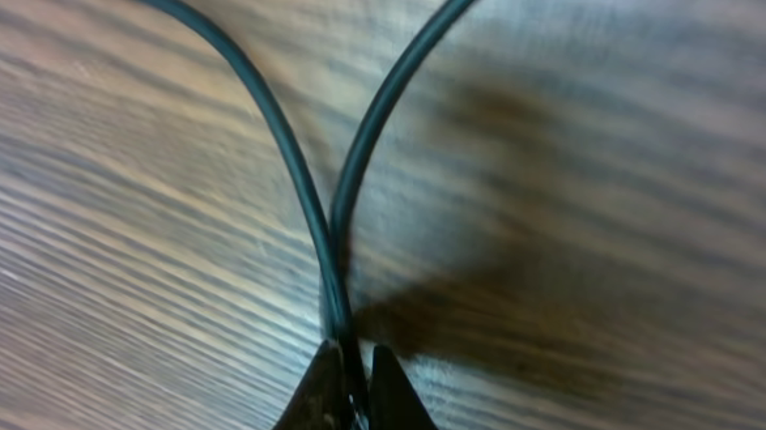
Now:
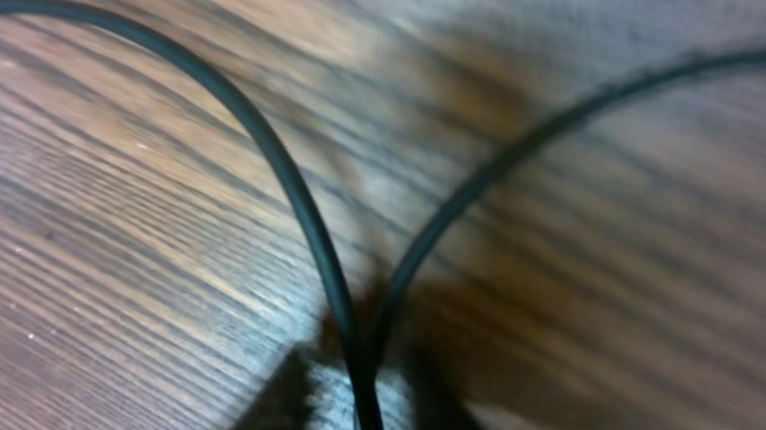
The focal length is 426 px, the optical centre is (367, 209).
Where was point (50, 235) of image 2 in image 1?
[13, 170]
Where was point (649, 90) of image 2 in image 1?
out of view
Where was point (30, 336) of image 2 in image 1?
[8, 274]
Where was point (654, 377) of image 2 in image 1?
[567, 204]
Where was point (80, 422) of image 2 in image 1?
[61, 353]
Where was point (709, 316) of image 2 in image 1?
[606, 132]
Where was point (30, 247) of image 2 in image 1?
out of view
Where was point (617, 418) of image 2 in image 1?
[541, 255]
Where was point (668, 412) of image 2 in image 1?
[586, 239]
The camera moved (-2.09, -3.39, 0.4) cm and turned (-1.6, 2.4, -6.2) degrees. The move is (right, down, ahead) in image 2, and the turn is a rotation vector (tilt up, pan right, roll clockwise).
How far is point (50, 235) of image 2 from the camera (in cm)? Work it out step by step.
Match in image 1: (13, 170)
Lens distortion: small
With the camera's turn undone = (13, 170) rotated by (1.6, -2.4, 6.2) degrees = (-13, 116)
Disparity in y = 116 − 235 = -119 px
Pixels from centre = 116 − 209 = -93 px
Depth = (focal length × move down − pixels from centre × move ahead) ÷ disparity = (426 × (-3.39) − (-93) × 0.4) ÷ (-119) = (-1444.14 − (-37.2)) ÷ (-119) = -1406.94 ÷ (-119) = 11.8 cm
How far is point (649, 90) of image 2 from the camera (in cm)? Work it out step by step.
Match in image 1: out of view, so can't triangulate
Depth ≈ 7.6 cm
